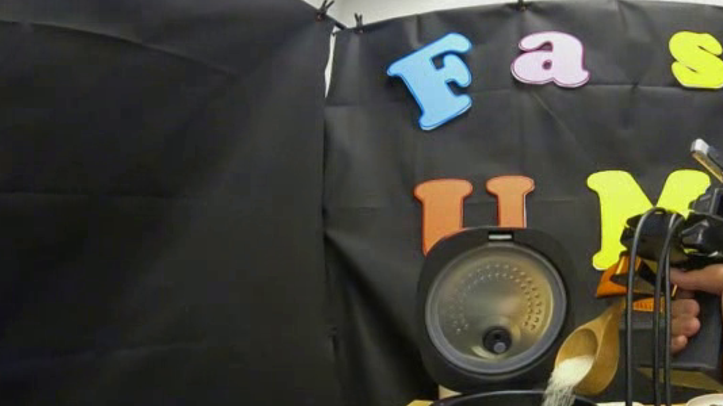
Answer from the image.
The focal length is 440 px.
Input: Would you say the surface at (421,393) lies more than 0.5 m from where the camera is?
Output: yes
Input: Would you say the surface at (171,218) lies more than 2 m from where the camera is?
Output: no
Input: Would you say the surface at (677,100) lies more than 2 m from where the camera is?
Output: no
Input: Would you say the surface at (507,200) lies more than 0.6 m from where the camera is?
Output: yes
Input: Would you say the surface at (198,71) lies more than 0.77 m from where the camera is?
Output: yes
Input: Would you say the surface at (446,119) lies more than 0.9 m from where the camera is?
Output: yes
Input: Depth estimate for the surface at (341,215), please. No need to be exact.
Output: approx. 1.23 m
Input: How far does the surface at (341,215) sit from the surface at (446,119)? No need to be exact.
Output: approx. 0.43 m
